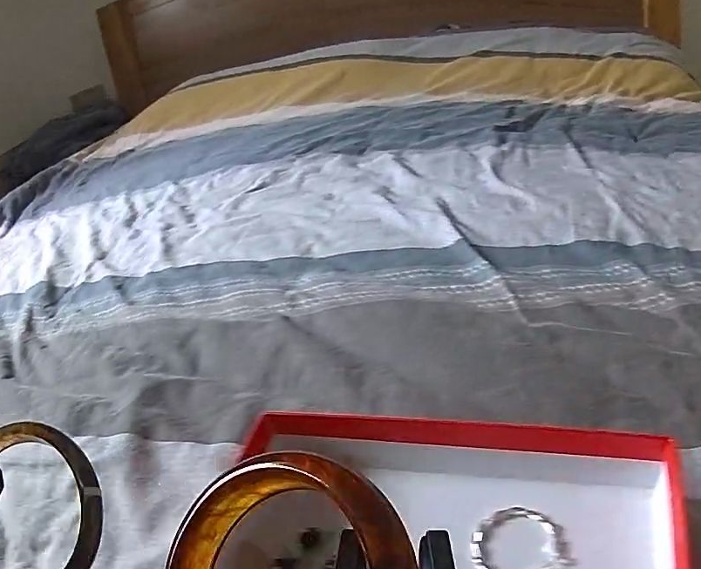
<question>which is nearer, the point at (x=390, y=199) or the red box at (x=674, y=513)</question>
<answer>The red box at (x=674, y=513).</answer>
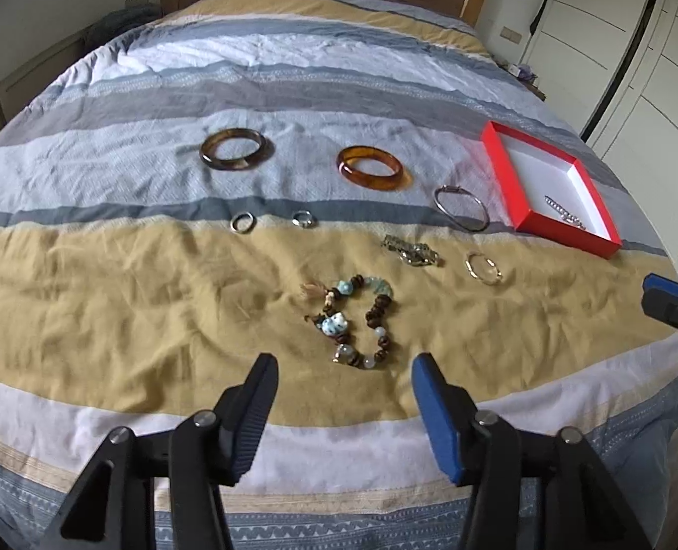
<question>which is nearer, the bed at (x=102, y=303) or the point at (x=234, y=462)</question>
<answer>The point at (x=234, y=462).</answer>
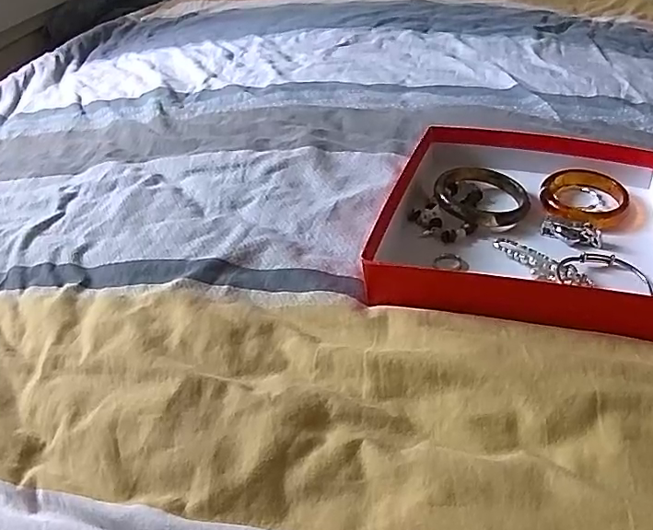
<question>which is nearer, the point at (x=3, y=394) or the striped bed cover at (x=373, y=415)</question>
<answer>The striped bed cover at (x=373, y=415).</answer>
